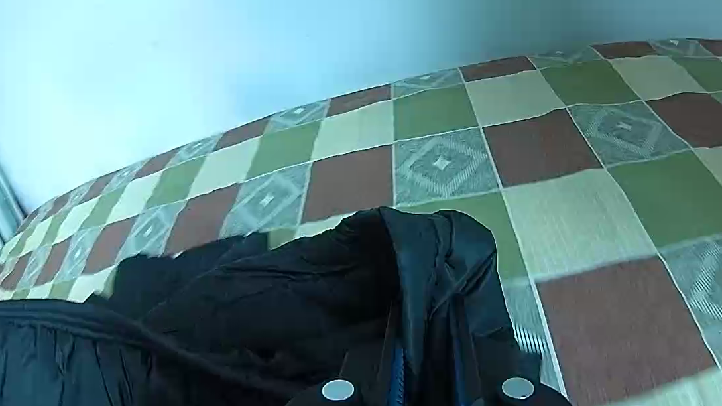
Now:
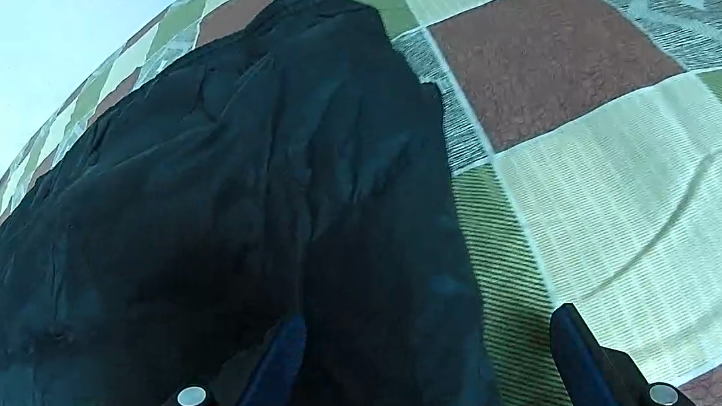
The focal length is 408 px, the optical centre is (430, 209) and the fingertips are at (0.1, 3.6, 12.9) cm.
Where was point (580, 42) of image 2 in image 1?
[649, 328]
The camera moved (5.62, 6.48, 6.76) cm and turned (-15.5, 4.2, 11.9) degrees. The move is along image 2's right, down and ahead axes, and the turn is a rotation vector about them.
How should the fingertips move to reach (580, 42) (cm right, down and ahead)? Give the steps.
In image 1: (649, 328)
Lens distortion: too large to triangulate
Depth: about 17.6 cm
Right of the camera: about 7.2 cm
Down from the camera: about -8.1 cm
Offset = (right, down, depth) - fingertips = (7.2, -8.1, 17.6) - (0.1, 3.6, 12.9) = (7.1, -11.7, 4.7) cm
If I closed now, would that point be between the fingertips? no
